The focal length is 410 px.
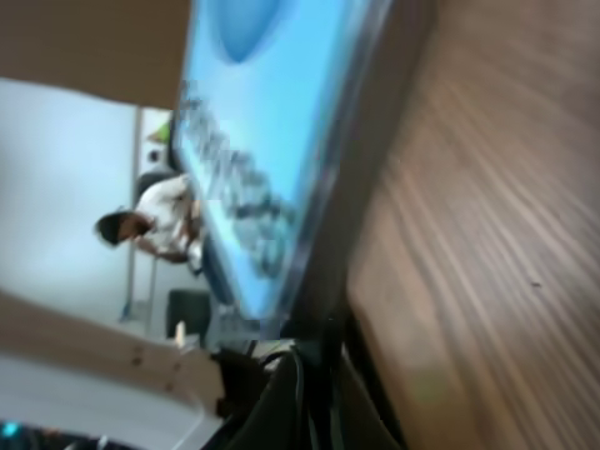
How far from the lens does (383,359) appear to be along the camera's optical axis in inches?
14.53

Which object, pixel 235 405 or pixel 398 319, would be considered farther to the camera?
pixel 398 319

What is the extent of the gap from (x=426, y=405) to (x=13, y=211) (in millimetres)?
3216

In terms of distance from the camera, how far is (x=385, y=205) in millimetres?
376

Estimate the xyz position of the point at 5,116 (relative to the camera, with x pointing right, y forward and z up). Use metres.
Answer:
(-1.817, 2.556, 0.670)

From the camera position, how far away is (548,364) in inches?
8.60

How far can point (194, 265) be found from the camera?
2818 mm

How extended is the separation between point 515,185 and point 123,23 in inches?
23.34

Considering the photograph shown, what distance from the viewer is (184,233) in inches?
108.55

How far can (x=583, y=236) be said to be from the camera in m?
0.203

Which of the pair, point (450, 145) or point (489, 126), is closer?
point (489, 126)

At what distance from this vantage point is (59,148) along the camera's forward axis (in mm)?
2685

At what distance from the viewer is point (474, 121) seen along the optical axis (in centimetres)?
27.6

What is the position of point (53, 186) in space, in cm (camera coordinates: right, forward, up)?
(-165.8, 277.8, 25.8)

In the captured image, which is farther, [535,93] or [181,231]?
[181,231]

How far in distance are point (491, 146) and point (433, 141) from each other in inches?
2.38

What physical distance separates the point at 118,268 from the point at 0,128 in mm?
1175
